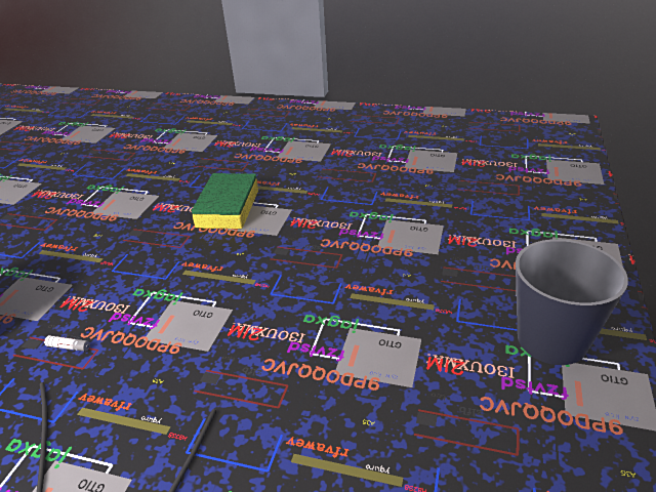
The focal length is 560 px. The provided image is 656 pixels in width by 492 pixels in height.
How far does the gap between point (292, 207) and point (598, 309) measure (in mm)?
413

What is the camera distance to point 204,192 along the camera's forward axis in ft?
2.433

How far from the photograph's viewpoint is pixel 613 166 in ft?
6.809

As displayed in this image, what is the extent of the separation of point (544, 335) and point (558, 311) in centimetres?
3.8

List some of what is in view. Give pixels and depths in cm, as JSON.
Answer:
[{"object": "cup", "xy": [569, 280], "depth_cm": 53.1}, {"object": "sponge", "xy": [226, 201], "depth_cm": 72.0}, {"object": "battery", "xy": [67, 343], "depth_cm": 55.2}]

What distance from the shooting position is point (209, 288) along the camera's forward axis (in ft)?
2.045

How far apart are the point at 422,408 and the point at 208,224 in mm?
372

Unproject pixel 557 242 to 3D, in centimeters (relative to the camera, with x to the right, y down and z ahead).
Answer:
(21.2, -0.3, 51.8)

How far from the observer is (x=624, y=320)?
0.550 meters

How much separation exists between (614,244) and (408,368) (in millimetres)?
312

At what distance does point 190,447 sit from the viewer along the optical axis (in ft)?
1.510

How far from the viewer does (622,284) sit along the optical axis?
468 millimetres

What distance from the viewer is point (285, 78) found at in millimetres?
2769

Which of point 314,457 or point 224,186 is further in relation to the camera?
point 224,186

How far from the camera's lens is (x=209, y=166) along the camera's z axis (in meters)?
0.859

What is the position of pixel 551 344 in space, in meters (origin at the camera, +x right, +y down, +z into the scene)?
(0.197, 0.087, 0.492)

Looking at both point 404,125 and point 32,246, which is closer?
point 32,246

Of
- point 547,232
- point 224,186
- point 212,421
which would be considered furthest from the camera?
point 224,186
